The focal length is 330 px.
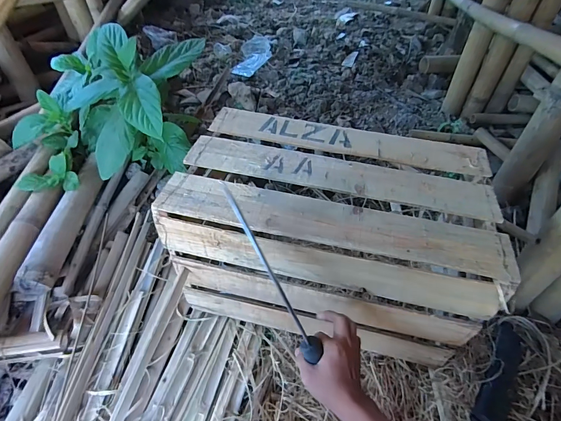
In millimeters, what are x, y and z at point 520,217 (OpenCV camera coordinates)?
(779, 22, 1065)

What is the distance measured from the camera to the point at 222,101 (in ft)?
4.766

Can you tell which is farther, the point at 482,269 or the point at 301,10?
the point at 301,10

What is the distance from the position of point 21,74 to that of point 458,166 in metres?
1.572

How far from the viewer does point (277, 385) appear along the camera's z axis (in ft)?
2.449

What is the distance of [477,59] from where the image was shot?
127.6 cm

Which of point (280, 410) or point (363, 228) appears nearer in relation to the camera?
point (363, 228)

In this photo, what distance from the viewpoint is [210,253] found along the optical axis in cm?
60.9

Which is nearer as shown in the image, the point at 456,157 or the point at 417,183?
the point at 417,183

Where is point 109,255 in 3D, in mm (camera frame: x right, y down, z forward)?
(-464, 123, 895)

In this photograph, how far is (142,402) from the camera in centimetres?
67.8

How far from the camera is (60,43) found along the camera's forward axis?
1506 mm

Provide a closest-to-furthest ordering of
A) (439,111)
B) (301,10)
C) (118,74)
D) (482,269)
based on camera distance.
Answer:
1. (482,269)
2. (118,74)
3. (439,111)
4. (301,10)

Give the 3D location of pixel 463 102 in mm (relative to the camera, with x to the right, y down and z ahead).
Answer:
(770, -456, 1382)

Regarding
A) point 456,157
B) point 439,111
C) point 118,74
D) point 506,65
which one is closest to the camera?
point 456,157

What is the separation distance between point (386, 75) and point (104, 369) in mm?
1657

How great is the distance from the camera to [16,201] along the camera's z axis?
0.890 m

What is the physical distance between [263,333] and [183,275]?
260mm

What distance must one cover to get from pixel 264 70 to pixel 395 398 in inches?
57.72

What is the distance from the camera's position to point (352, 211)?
1.854 feet

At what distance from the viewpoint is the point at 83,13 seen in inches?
57.78

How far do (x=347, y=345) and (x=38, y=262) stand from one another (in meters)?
0.705

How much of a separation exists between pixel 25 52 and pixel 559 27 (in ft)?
8.776
